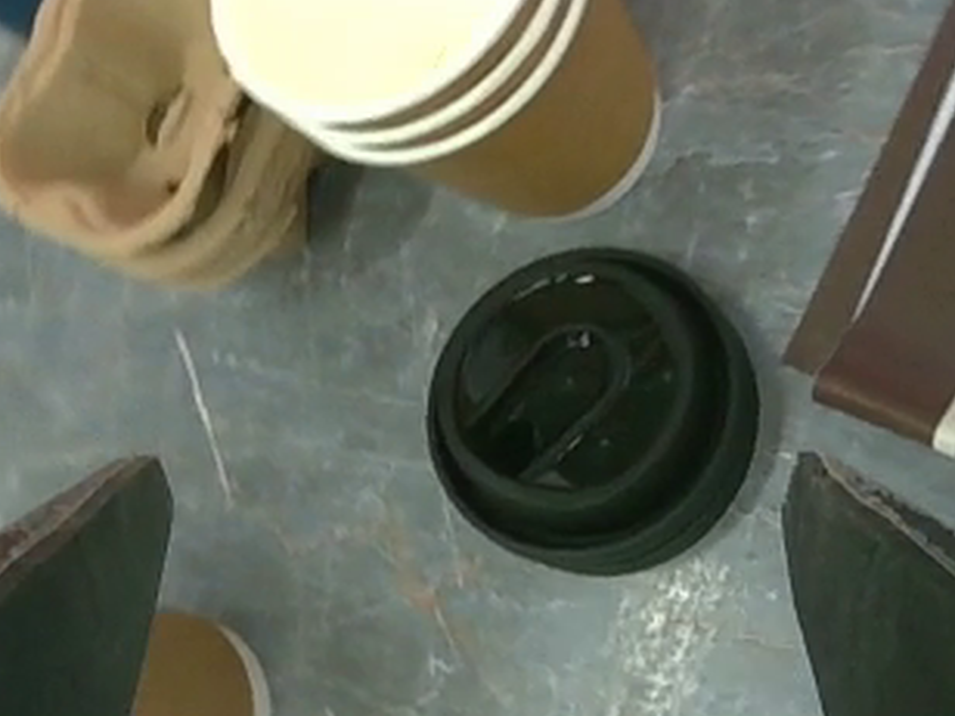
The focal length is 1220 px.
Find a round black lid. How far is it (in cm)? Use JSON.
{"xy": [593, 410], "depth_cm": 31.4}
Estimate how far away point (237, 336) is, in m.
0.41
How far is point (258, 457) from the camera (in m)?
0.40
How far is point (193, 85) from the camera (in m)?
0.41
